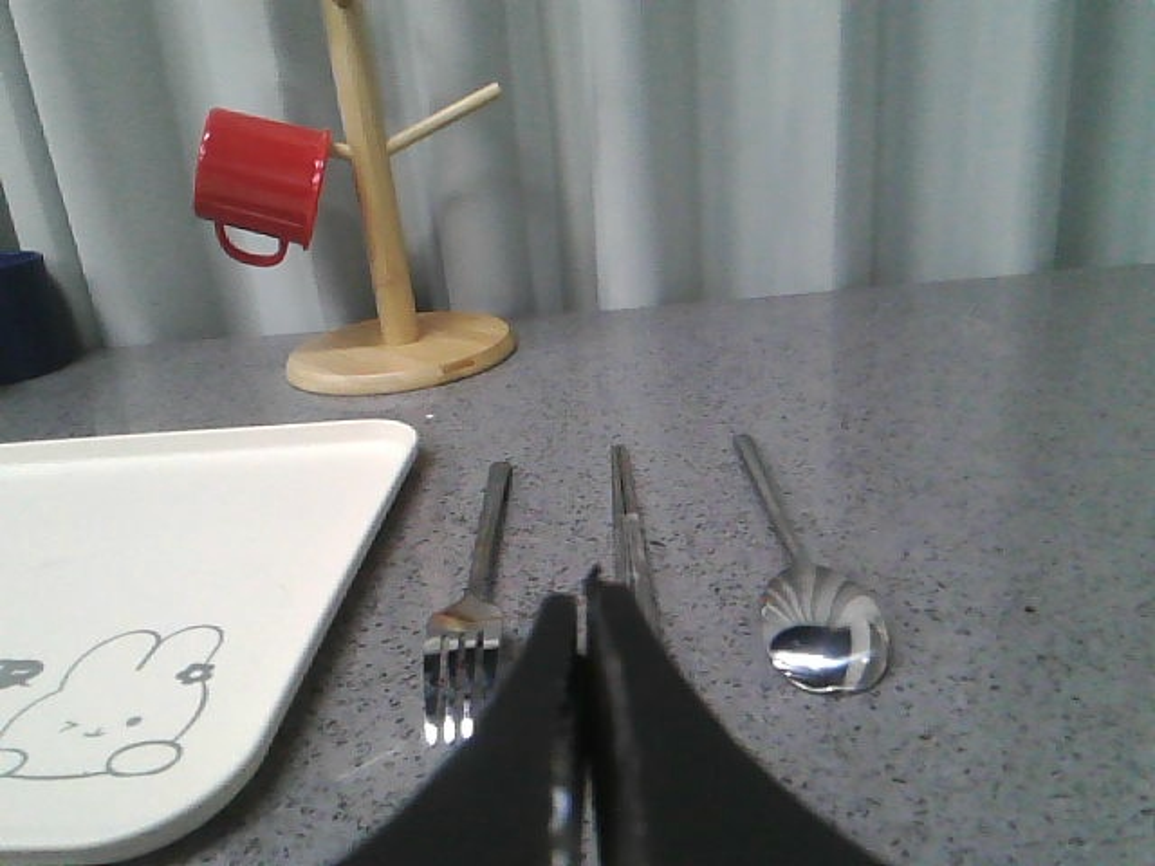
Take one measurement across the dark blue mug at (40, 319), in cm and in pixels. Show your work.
Real size ~ 8.4 cm
Edge pixels: (40, 255), (40, 374)
Size in the image = 374 - 255 = 119 px
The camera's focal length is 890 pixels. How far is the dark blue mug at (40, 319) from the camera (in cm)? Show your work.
Distance = focal length * real size / size in the image = 890 * 8.4 / 119 = 62.8 cm
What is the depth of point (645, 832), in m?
0.065
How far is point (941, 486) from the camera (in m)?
0.362
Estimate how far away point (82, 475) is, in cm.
44.7
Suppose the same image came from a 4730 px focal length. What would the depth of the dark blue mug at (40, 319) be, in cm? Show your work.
Distance = focal length * real size / size in the image = 4730 * 8.4 / 119 = 333.9 cm
